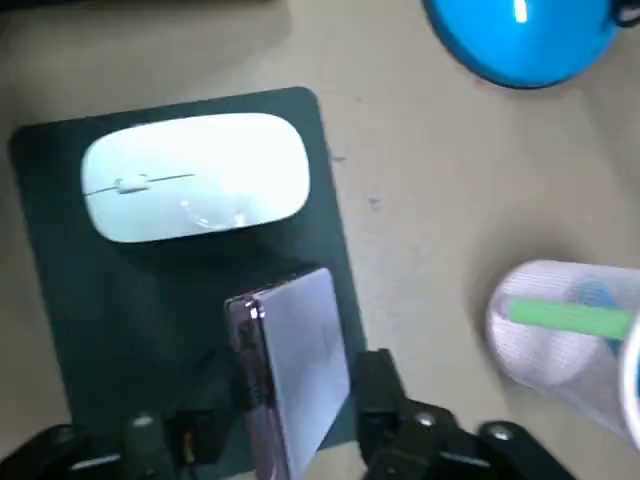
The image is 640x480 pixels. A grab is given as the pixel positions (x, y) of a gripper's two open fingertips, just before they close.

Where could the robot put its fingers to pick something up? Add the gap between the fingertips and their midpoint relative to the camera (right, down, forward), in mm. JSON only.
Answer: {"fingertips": [[191, 107], [213, 254]], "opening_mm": 79, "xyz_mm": [-64, -33, 206]}

